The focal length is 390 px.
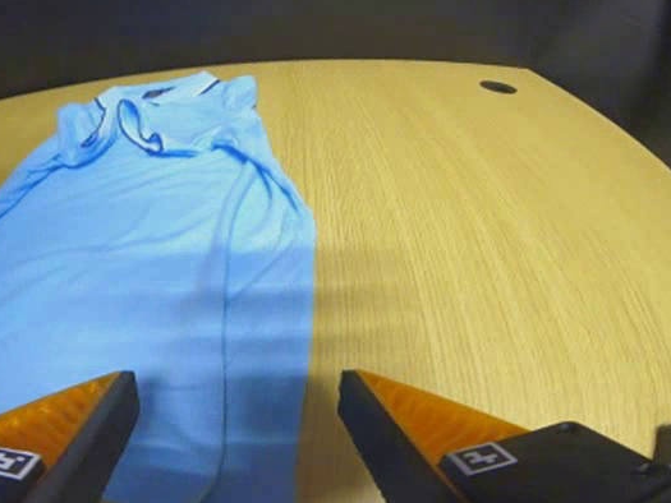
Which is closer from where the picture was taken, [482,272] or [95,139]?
[482,272]

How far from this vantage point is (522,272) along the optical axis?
0.256 meters

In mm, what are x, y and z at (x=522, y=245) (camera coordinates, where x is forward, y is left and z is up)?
(276, -151, 4)

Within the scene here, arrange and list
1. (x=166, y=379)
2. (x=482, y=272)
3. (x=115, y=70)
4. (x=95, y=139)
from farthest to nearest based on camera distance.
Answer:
(x=115, y=70) > (x=95, y=139) > (x=482, y=272) > (x=166, y=379)

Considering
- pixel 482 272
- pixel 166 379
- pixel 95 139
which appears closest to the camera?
pixel 166 379

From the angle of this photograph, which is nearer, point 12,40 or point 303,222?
point 303,222

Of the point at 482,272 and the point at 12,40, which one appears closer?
the point at 482,272

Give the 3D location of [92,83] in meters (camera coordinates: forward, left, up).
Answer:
(0.518, 0.406, 0.344)

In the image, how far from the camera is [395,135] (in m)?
0.392

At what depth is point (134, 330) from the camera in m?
0.200

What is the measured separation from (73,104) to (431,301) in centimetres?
55.9

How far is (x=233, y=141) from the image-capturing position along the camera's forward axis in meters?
0.359

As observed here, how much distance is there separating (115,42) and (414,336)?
2.156 ft

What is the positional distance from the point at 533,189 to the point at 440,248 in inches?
6.03

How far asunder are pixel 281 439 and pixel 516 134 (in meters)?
0.449

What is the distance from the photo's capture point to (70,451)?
0.070 m

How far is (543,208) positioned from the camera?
1.025 ft

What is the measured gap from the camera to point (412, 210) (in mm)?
300

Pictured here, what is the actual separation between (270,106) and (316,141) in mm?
110

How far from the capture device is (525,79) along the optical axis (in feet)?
1.978

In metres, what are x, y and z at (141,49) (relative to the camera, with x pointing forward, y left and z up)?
(0.507, 0.304, 0.397)

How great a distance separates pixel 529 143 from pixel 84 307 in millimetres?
490

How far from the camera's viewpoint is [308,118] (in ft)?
1.359
